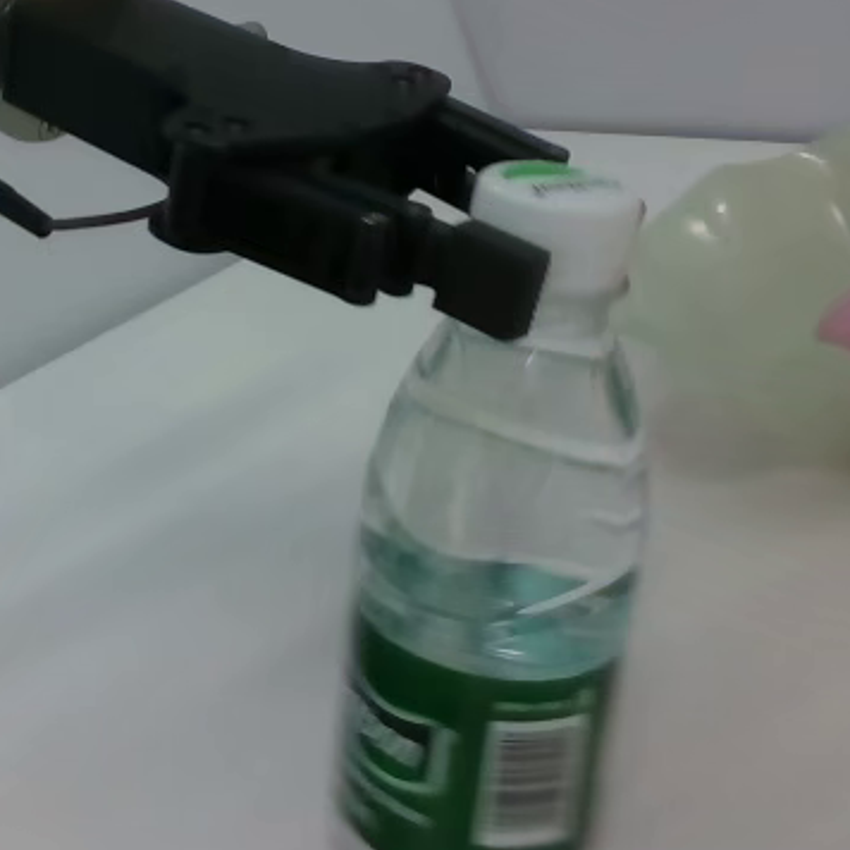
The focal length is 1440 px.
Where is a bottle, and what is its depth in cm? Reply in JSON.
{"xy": [507, 485], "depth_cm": 31.9}
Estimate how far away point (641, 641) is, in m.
0.427
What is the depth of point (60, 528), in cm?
67.6
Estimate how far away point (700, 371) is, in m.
0.515
